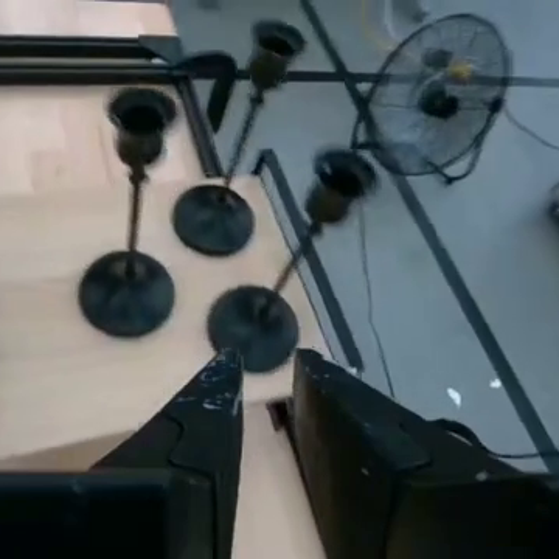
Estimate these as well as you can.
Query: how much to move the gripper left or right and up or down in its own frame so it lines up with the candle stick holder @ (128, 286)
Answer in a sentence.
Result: The alignment correction needed for the candle stick holder @ (128, 286) in the gripper frame is 71 mm left and 69 mm down.
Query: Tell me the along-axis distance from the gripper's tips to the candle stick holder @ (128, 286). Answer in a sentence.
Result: Along where the gripper points, the separation between its tips and the candle stick holder @ (128, 286) is 229 mm.
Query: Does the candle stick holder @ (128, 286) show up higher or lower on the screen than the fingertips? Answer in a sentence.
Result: In the shot, the candle stick holder @ (128, 286) appears higher than the fingertips.
